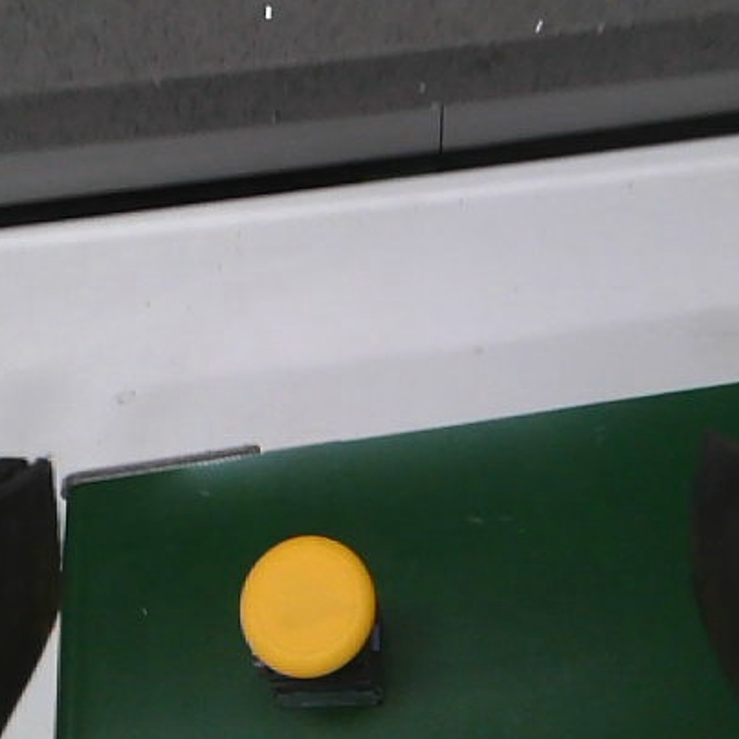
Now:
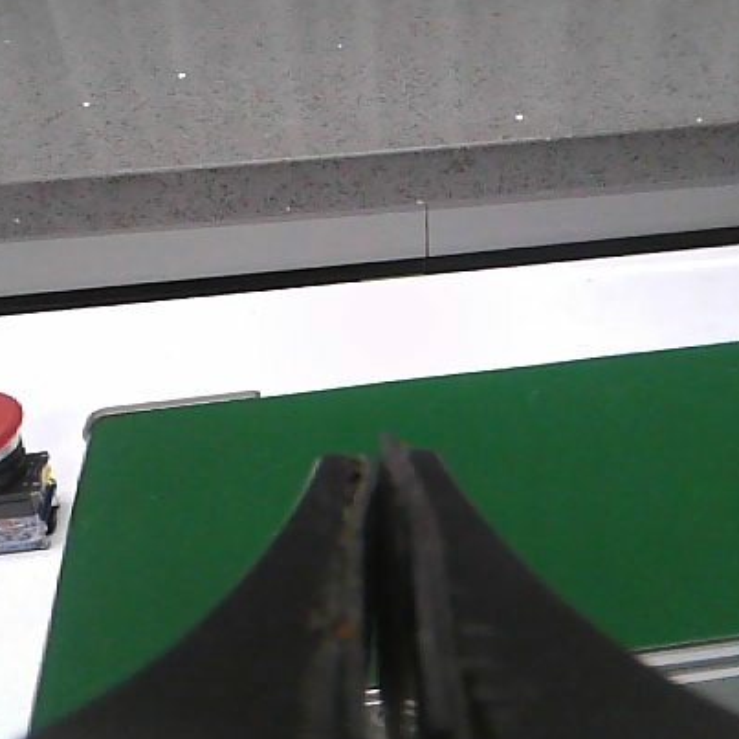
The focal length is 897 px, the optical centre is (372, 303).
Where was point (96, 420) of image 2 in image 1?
[71, 488]
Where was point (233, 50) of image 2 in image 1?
out of view
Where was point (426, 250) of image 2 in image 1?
[440, 144]
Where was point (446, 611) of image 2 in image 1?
on the gripper
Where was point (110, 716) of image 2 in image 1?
on the gripper
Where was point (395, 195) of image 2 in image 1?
[404, 97]
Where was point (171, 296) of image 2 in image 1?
[135, 206]
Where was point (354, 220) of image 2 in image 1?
[354, 122]
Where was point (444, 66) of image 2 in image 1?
out of view
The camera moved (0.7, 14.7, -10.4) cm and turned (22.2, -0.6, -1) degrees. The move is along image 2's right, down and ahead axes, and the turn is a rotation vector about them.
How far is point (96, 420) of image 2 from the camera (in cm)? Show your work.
Match in image 1: (71, 488)
Lens distortion: small
With the camera's turn undone = (71, 488) rotated by (-22.2, 0.6, 1) degrees = (22, 896)
Shift in y = 896 − 420 = 476 px
Pixels from centre = 896 − 303 = 593 px
Depth = (focal length × move down − pixels from centre × move ahead) / shift = (897 × 14.7 − 593 × (-10.4)) / 476 = (13185.9 − (-6167.2)) / 476 = 19353.1 / 476 = 40.7 cm
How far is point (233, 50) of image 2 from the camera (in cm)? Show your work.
Match in image 1: out of view, so can't triangulate
Depth ≈ 71.0 cm
